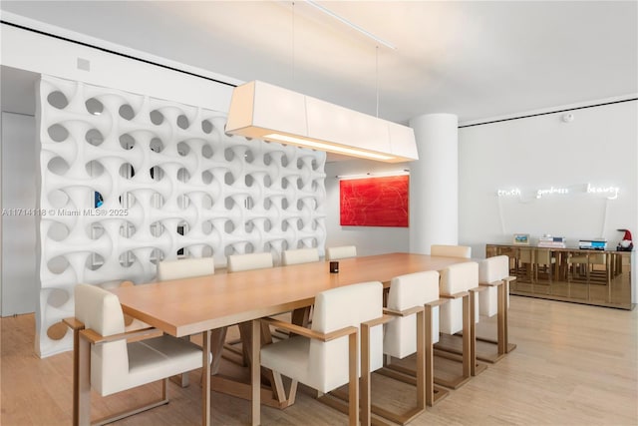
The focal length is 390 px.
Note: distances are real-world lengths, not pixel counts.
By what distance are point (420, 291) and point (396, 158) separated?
1850 mm

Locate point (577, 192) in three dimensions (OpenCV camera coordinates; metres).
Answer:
(3.94, -0.32, 5.98)

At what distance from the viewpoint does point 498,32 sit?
3.68 m

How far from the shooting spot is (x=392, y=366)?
337cm

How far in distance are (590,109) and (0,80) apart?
7.41 meters

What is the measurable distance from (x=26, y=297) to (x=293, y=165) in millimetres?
4002

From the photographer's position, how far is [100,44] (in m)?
3.92

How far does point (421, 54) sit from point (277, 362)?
3.43 m

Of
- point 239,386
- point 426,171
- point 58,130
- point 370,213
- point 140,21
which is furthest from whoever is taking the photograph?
point 370,213

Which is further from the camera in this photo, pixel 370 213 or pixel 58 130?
pixel 370 213

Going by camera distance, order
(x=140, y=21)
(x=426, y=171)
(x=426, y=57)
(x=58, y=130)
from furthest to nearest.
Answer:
(x=426, y=171)
(x=58, y=130)
(x=426, y=57)
(x=140, y=21)

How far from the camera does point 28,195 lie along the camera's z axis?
17.1ft

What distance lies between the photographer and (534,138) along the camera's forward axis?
20.9 ft

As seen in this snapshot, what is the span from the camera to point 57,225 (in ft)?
17.6

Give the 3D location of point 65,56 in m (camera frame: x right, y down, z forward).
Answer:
(-2.41, -1.49, 3.73)

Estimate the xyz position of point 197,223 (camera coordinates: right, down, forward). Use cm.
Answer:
(-144, 13, 467)

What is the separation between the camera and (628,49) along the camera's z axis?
410 cm

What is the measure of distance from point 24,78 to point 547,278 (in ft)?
22.7

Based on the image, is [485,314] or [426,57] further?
[426,57]

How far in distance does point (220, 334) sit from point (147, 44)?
298cm

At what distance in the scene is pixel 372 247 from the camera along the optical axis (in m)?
8.77

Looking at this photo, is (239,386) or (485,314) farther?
(485,314)

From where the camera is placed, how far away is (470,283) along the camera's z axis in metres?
3.30
